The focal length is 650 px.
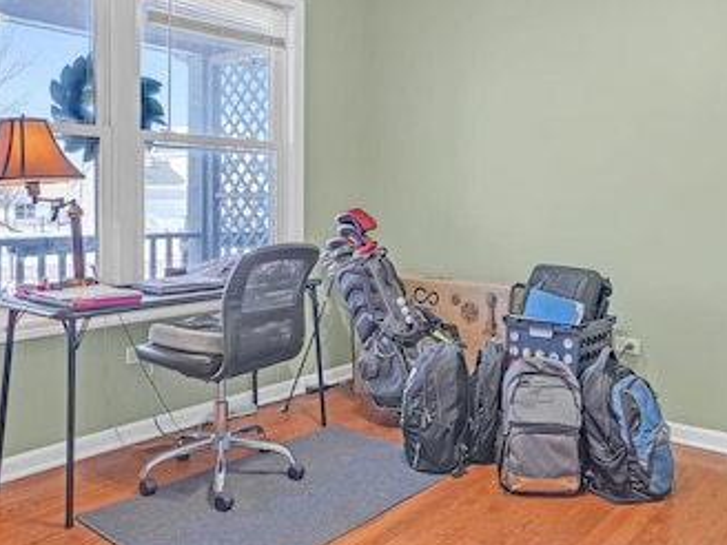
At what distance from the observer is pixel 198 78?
11.3ft

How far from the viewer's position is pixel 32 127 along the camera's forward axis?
254cm

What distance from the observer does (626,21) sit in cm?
306

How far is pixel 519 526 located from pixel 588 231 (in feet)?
5.20

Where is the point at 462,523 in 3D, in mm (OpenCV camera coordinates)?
(362, 894, 2400)

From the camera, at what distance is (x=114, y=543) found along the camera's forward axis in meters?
2.35

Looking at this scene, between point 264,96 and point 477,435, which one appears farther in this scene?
point 264,96

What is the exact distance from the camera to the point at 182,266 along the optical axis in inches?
135

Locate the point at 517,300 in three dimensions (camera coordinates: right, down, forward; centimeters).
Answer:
(81, 14, 336)

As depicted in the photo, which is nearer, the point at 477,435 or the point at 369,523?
the point at 369,523

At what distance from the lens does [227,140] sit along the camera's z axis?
140 inches

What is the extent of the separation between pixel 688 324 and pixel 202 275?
2.31 meters

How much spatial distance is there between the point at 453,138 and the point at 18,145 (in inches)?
90.1

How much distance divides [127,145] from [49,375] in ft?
3.52

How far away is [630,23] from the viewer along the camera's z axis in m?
3.05

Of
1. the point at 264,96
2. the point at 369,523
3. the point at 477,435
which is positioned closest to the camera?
the point at 369,523

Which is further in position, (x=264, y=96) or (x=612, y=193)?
(x=264, y=96)

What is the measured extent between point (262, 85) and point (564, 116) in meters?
1.73

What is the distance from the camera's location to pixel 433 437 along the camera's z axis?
281cm

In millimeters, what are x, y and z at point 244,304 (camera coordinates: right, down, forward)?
(-450, 116, 2605)

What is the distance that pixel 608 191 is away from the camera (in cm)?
322

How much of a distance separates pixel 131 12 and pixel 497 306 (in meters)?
2.32

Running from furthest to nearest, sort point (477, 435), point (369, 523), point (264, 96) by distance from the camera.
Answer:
point (264, 96) > point (477, 435) > point (369, 523)
